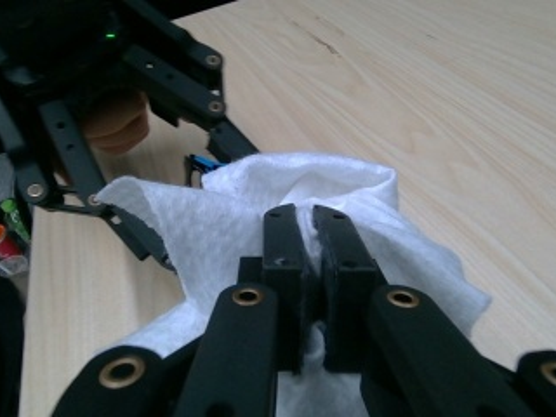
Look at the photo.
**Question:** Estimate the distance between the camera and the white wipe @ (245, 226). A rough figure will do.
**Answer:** 9 centimetres.

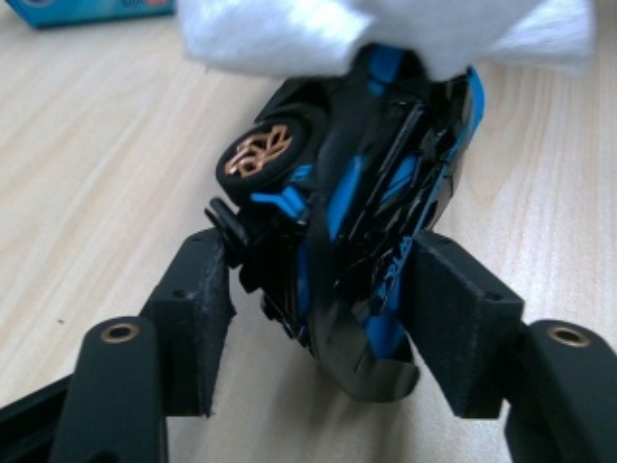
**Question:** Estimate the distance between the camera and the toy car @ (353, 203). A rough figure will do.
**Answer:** 8 centimetres.

